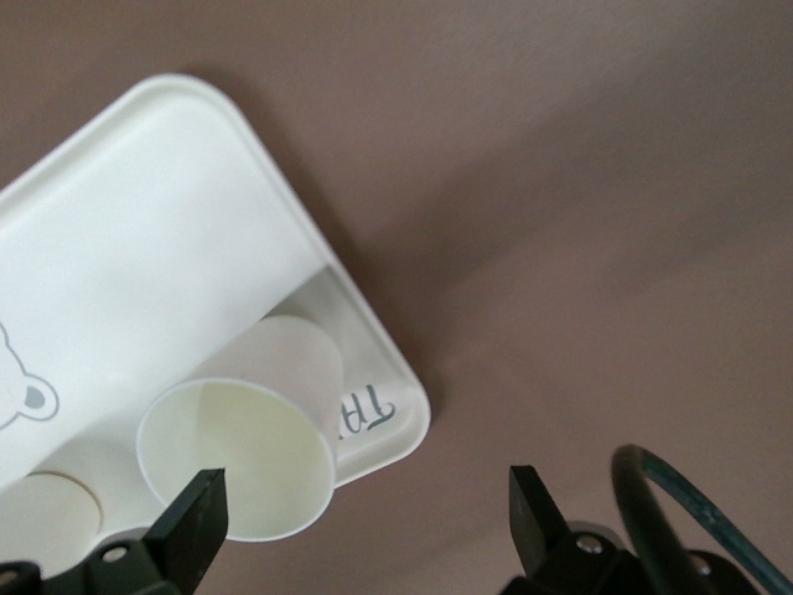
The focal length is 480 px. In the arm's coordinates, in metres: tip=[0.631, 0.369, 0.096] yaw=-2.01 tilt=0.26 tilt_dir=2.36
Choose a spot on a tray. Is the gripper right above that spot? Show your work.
Tray: pixel (138, 260)
Going straight down, the gripper lands at: (391, 354)
Gap right in the picture ≈ -0.128 m
Gap up in the picture ≈ 0.049 m
Picture right, in the arm's axes = (cos(yaw), sin(yaw)) = (cos(-2.01), sin(-2.01)) = (-0.425, -0.905)
Picture up, in the arm's axes = (-sin(yaw), cos(yaw)) = (0.905, -0.425)
Move = gap right * picture right + gap up * picture up = -0.128 * (-0.425, -0.905) + 0.049 * (0.905, -0.425) = (0.099, 0.095) m
Target = tip + move = (0.631, 0.369) + (0.099, 0.095) = (0.730, 0.464) m
Length of the move = sqrt(0.099^2 + 0.095^2) = 0.137 m
Lined up (within 0.02 m)? 0.137 >= 0.02, so no
